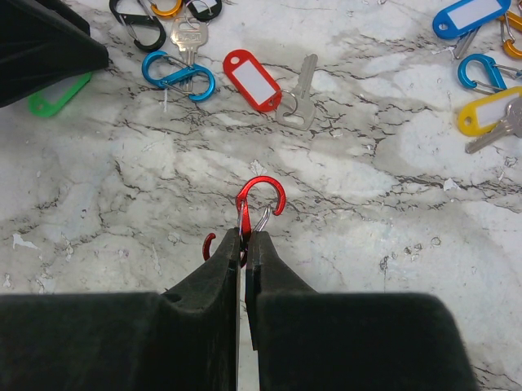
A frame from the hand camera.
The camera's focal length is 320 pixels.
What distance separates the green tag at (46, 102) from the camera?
The image puts the green tag at (46, 102) at a depth of 0.211m.
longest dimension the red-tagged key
The actual length of the red-tagged key is close to 0.049m.
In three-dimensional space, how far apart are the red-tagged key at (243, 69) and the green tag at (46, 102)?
Straight-line distance, the red-tagged key at (243, 69) to the green tag at (46, 102): 0.133m.
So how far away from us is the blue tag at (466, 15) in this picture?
Measured from the camera, the blue tag at (466, 15) is 0.209m away.
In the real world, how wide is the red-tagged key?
The red-tagged key is approximately 0.021m in width.
